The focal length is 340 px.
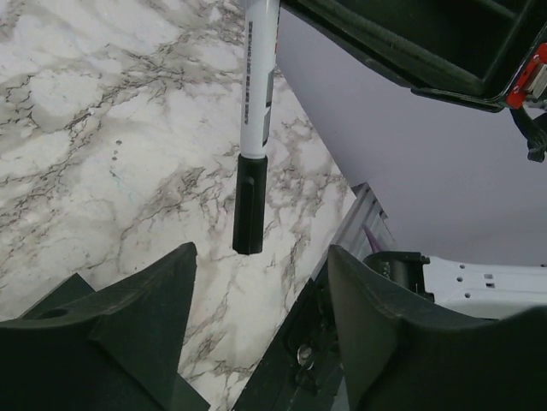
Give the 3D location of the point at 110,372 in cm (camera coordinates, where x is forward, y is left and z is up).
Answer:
(7.4, 3.7, -3.6)

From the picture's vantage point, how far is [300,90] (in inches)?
25.21

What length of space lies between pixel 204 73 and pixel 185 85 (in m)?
0.047

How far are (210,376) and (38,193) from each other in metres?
0.222

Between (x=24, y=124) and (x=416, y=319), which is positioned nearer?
(x=416, y=319)

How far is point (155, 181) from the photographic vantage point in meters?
0.346

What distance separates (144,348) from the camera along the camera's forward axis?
0.301 feet

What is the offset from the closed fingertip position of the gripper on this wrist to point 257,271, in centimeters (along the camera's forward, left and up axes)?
(26.1, 1.6, -5.6)

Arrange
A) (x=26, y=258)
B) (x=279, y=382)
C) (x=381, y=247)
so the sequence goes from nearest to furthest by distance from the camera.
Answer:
1. (x=26, y=258)
2. (x=279, y=382)
3. (x=381, y=247)

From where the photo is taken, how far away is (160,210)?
13.37 inches

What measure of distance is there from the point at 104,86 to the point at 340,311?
0.333 metres

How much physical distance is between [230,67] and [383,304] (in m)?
0.491

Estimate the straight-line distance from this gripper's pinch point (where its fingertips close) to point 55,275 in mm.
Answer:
197

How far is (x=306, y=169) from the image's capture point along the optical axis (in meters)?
0.566

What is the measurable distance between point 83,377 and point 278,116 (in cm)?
52.7

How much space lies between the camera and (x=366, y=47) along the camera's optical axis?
11.2 centimetres

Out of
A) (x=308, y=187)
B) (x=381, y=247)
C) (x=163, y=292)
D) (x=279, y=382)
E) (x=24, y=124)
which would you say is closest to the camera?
(x=163, y=292)

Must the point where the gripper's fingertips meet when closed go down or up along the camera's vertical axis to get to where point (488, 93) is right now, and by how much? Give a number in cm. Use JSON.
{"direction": "up", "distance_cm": 5.7}

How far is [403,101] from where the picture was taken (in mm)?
577

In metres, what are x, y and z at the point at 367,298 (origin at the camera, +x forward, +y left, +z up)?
(0.089, -0.024, -0.024)

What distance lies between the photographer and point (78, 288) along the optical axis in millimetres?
242

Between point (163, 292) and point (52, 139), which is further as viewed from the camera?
point (52, 139)

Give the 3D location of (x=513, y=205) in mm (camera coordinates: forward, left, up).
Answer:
(592, -423, 8)

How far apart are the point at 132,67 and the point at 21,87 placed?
11.9 cm

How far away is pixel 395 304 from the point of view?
3.23 inches

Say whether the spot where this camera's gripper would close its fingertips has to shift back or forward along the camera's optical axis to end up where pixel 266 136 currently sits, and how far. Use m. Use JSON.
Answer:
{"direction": "back", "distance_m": 0.035}

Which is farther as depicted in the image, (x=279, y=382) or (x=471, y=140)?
(x=471, y=140)
